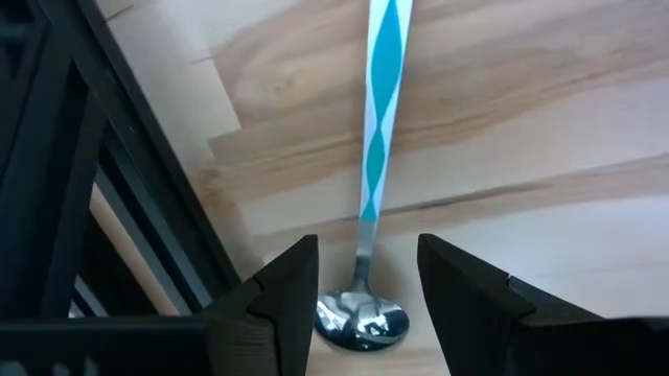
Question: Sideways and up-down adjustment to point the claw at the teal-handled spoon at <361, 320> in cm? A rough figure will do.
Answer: 0 centimeters to the left, then 4 centimeters down.

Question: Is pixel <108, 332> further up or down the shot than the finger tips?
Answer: In the shot, pixel <108, 332> appears further down.

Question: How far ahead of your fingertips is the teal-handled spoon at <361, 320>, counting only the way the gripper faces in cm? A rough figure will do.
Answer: About 2 centimeters.

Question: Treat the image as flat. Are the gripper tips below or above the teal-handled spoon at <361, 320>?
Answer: The gripper tips appear above the teal-handled spoon at <361, 320> in the image.

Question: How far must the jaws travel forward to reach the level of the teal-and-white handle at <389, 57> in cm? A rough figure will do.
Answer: About 1 centimeter.

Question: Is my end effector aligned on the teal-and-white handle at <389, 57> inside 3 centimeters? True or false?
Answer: False.

